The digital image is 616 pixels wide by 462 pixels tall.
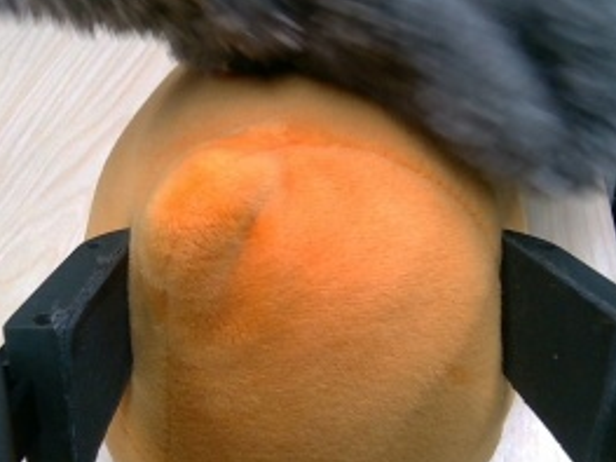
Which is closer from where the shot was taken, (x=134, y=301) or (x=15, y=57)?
(x=134, y=301)

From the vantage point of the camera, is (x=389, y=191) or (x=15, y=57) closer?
(x=389, y=191)

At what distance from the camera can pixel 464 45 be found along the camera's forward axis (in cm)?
8.9

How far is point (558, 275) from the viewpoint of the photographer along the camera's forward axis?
8.1 cm

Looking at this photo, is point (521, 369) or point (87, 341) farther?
point (521, 369)

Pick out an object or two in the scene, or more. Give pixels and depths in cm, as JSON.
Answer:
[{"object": "orange plush toy", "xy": [315, 322], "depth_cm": 7.1}]

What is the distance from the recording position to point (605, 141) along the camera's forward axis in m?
0.094

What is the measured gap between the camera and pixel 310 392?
7.3 cm

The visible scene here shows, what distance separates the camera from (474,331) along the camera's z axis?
8.3 cm

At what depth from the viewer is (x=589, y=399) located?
0.244ft

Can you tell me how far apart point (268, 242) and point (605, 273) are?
0.168m

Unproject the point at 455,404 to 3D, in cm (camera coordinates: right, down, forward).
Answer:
(2.3, 2.7, 8.2)

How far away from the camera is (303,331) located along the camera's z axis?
0.071 meters

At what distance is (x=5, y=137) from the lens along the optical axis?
0.283m

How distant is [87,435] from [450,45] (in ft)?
0.276

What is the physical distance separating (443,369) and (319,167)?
36 mm

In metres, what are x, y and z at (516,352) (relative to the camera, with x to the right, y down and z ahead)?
(0.036, 0.021, 0.091)
